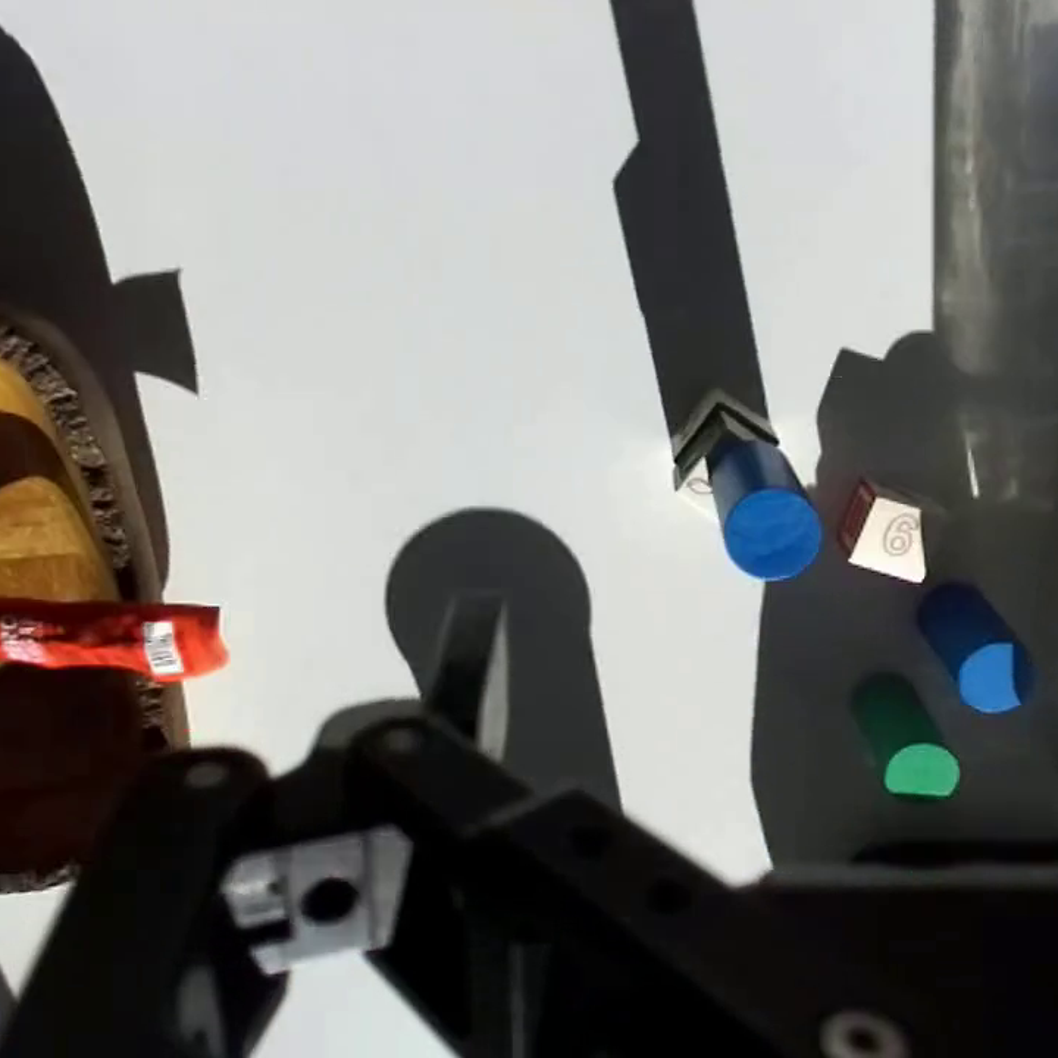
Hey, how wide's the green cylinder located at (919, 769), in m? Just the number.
0.028
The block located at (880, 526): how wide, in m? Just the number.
0.032
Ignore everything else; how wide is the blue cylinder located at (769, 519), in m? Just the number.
0.027
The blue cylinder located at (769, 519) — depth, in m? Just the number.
0.321
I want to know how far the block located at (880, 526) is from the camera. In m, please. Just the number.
0.414
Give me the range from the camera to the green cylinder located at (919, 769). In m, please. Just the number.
0.415
